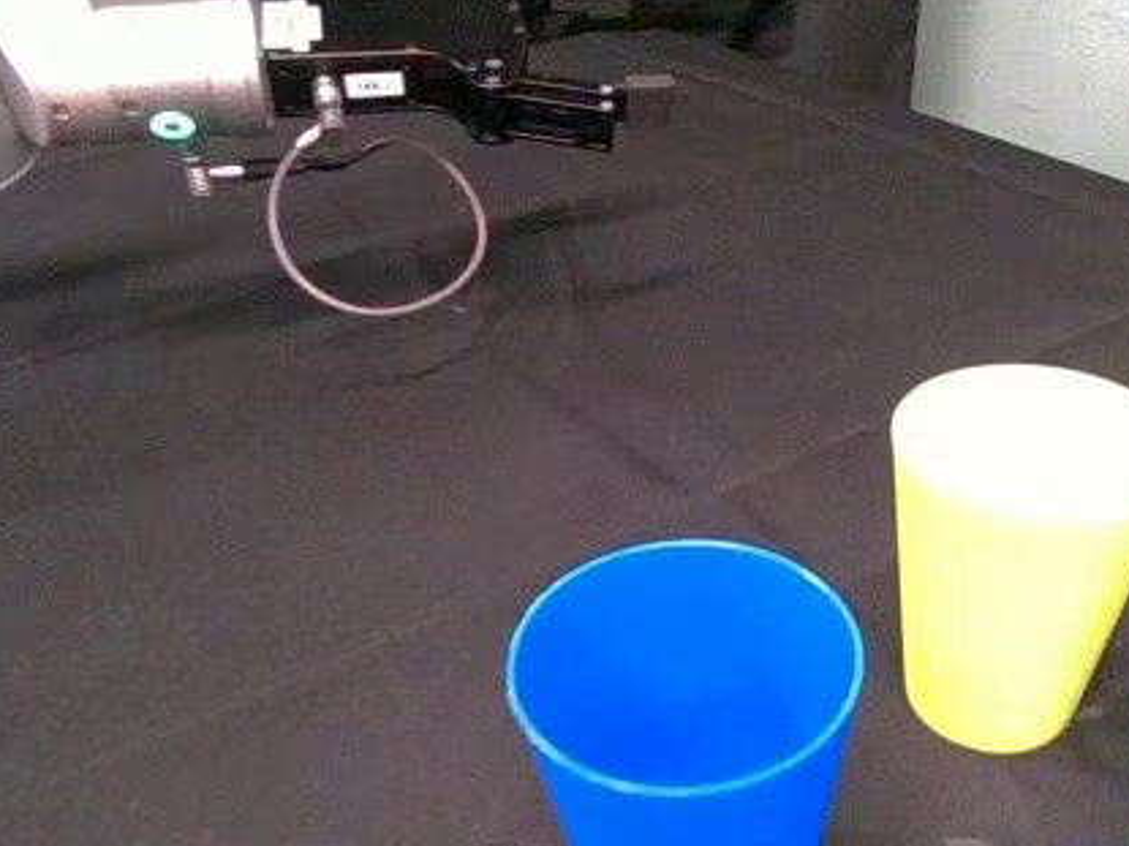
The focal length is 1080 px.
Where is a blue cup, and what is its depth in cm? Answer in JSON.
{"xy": [684, 675], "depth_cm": 23.6}
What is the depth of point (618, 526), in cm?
35.8
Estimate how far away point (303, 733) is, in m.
0.293
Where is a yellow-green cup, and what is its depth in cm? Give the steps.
Pixel: (991, 463)
Edges: (914, 711), (1074, 371)
Size in the image = sqrt((1074 - 914)^2 + (711 - 371)^2) = 376 px
Actual size: about 9.4 cm
Distance = focal length * actual size / size in the image = 1080 * 9.4 / 376 = 27.0 cm
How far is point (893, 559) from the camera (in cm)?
33.7
